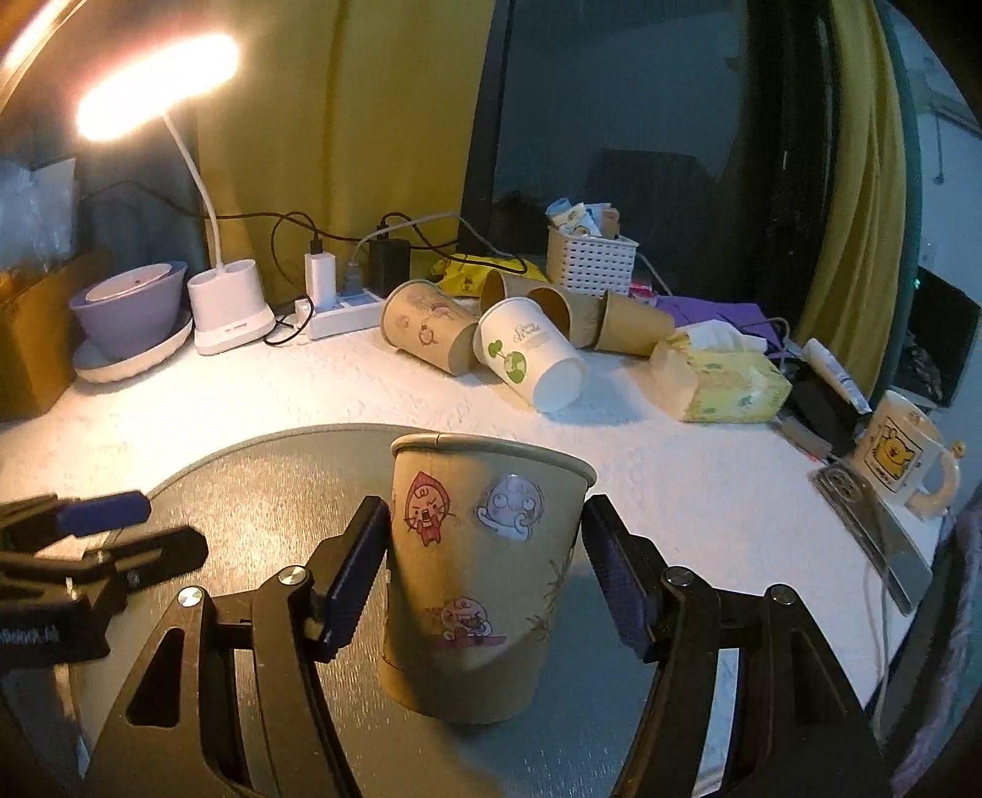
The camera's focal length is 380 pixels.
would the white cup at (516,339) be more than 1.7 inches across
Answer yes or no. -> yes
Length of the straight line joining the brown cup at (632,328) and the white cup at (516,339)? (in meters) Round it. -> 0.15 meters
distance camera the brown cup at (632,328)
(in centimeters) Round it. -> 36 centimeters
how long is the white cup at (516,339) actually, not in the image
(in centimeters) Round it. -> 10 centimeters
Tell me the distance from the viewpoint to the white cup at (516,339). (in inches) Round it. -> 11 inches
